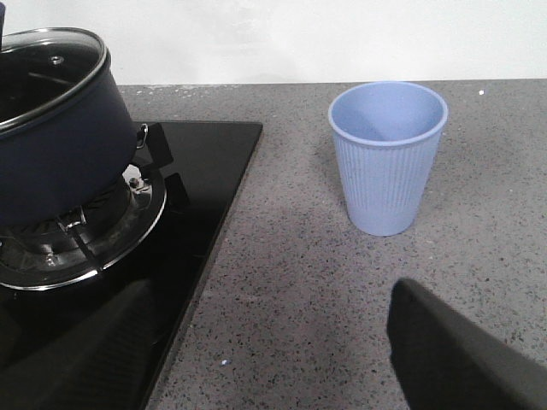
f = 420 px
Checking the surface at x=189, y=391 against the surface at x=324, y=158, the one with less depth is the surface at x=189, y=391.
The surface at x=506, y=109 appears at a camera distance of 45.9 cm.
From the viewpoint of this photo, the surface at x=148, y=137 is 41.2 cm away.
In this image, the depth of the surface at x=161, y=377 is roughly 29.0 cm.
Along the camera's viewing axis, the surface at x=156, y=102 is 57.2 cm out.
